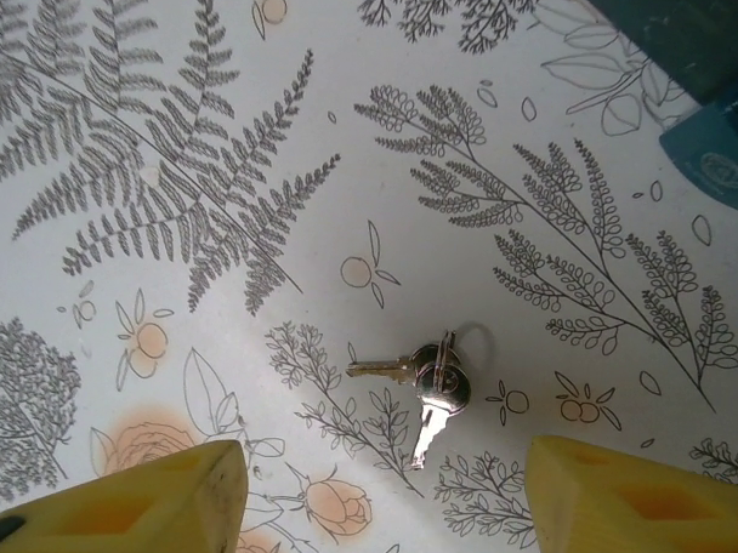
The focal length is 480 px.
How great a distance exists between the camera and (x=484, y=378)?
0.118 meters

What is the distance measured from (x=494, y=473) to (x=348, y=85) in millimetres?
106

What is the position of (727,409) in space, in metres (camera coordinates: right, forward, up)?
(0.082, 0.105, -0.030)

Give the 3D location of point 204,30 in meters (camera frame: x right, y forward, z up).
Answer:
(-0.046, 0.132, 0.068)

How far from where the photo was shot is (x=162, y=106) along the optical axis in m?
0.136

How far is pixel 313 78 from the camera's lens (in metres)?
0.125

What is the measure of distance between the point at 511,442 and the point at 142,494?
0.276ft

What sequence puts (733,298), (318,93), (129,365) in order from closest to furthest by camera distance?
(733,298)
(318,93)
(129,365)

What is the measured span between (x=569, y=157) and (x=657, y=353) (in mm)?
50

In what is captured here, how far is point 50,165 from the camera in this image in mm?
147

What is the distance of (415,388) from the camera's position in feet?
0.402

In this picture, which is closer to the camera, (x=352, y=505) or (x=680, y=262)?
(x=680, y=262)

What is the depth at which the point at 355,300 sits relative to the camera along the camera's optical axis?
0.125 metres

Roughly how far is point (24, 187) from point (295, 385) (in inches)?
4.22

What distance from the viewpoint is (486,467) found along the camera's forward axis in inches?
4.70

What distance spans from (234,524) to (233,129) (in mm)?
98

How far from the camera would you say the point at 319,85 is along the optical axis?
0.124 metres

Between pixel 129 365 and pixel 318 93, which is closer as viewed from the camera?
pixel 318 93

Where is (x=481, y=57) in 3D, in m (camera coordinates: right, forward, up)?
(0.027, 0.114, 0.053)

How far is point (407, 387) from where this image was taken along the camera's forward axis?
123 mm

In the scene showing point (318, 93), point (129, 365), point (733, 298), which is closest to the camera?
point (733, 298)

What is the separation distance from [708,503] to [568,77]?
0.090 metres

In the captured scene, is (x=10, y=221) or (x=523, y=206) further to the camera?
(x=10, y=221)
